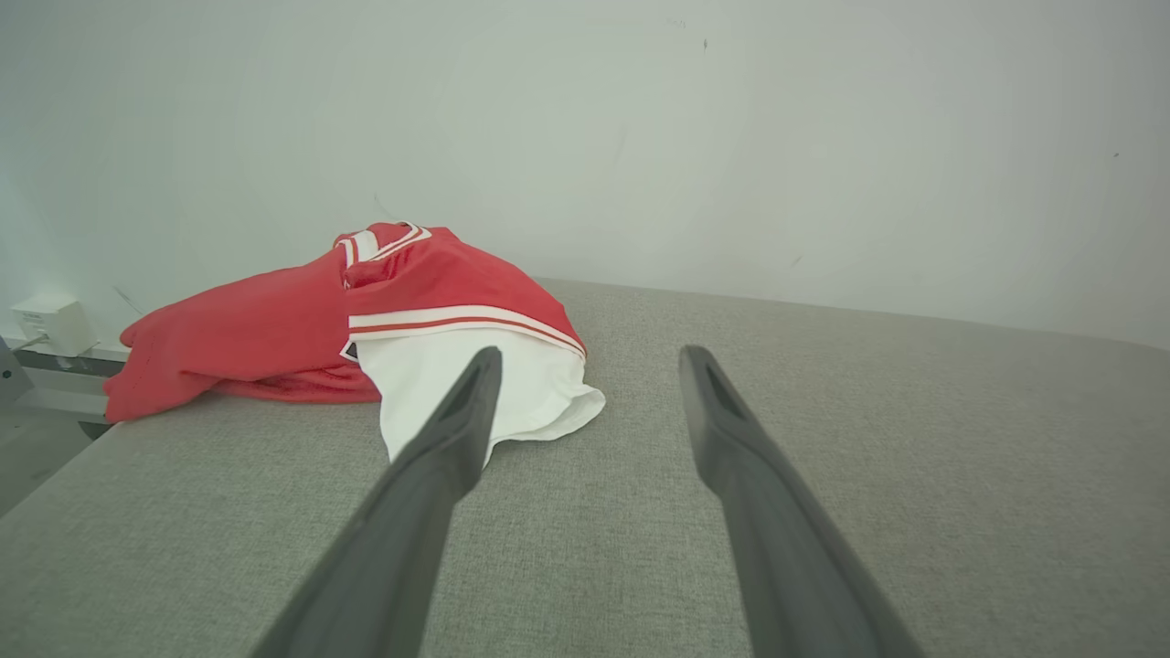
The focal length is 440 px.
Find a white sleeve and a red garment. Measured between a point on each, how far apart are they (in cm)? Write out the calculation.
White sleeve: pixel (546, 408), depth ≈ 26.4 cm
Red garment: pixel (249, 341), depth ≈ 27.1 cm
Offset across the image ≈ 19.2 cm
Depth offset = 27.1 - 26.4 = 0.7 cm
Straight-line distance = sqrt(offset across the image^2 + depth offset^2) = sqrt(19.2^2 + 0.7^2) = 19.2 cm
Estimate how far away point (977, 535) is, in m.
0.233
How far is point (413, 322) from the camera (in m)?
0.288
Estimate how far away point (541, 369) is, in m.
0.284
